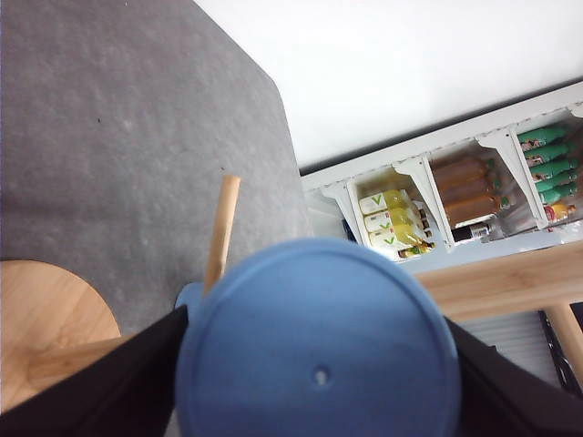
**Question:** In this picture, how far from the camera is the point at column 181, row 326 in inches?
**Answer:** The camera is 4.3in from the point at column 181, row 326.

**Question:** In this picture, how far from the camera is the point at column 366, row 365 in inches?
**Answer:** The camera is 3.4in from the point at column 366, row 365.

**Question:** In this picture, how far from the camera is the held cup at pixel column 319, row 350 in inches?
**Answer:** The camera is 3.4in from the held cup at pixel column 319, row 350.

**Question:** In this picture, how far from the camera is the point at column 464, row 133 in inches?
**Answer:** The camera is 59.0in from the point at column 464, row 133.

